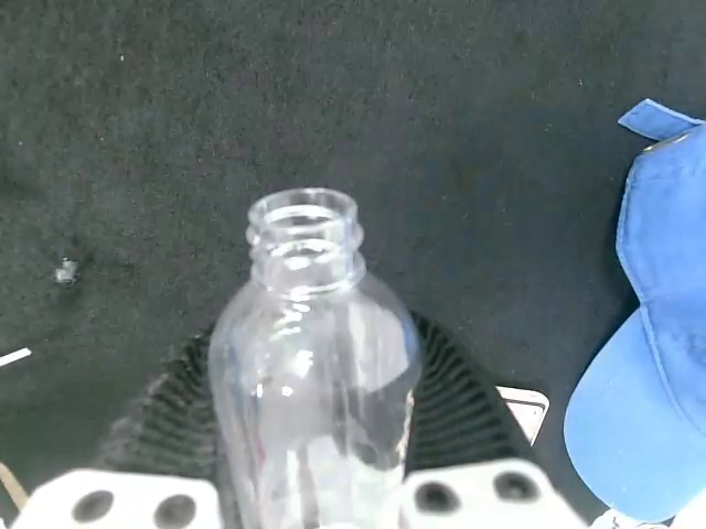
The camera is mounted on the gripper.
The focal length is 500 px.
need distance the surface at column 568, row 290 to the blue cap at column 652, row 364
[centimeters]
5.7 cm
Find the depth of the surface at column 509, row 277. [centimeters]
26.0 cm
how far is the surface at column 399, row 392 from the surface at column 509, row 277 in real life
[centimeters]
17.1 cm
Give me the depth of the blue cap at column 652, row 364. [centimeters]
26.4 cm
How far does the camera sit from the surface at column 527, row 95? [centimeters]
23.3 cm
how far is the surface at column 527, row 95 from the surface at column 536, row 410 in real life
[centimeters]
17.2 cm
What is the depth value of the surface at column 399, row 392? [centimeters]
10.7 cm
